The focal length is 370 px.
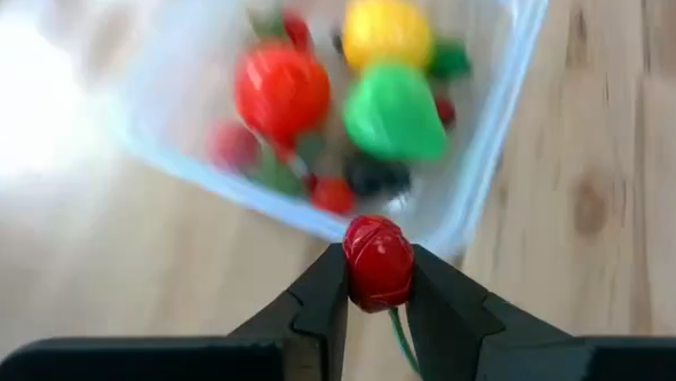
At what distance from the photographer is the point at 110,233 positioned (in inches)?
8.82

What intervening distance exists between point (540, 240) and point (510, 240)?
0.017m

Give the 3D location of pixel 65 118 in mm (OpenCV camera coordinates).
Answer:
(-184, -49, 254)

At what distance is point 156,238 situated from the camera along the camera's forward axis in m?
0.221

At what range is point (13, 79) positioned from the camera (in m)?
0.267

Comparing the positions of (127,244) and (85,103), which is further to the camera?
(85,103)

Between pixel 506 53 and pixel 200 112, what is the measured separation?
0.208 m

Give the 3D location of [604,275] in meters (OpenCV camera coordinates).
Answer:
(0.147, 0.047, 0.197)

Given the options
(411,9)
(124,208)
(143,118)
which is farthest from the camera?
(143,118)

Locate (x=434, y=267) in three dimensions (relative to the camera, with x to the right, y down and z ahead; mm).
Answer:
(23, 18, 87)

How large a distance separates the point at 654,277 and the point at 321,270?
0.689 feet

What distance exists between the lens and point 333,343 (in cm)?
6.2

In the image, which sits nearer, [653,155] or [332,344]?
[332,344]

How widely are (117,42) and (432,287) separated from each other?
29.5cm

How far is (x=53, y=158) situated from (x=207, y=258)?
129 mm

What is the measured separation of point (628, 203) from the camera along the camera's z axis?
209 millimetres

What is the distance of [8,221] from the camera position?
231 mm

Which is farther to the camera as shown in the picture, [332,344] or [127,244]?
[127,244]

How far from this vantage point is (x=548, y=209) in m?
0.210

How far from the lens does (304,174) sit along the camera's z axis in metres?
0.193

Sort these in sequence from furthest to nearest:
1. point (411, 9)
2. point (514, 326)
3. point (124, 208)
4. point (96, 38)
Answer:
1. point (96, 38)
2. point (124, 208)
3. point (411, 9)
4. point (514, 326)

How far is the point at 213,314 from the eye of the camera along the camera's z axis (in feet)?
0.667

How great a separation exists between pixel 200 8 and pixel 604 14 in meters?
0.289
